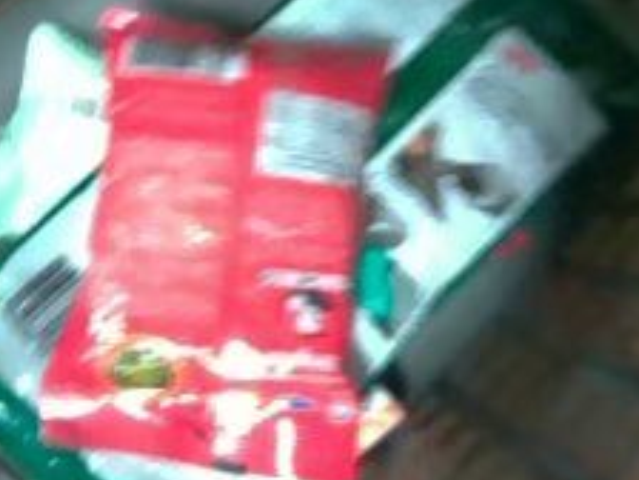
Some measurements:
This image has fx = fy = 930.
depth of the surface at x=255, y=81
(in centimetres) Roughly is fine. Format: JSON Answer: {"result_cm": 33}
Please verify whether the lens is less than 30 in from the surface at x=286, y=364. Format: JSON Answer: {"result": true}
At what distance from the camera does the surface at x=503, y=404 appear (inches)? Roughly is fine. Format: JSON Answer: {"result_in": 13}
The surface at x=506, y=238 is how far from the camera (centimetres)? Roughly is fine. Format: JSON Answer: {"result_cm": 39}
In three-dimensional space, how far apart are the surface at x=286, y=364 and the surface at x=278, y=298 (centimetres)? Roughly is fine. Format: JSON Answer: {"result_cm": 2}
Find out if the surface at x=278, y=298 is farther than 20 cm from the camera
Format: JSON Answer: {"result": true}
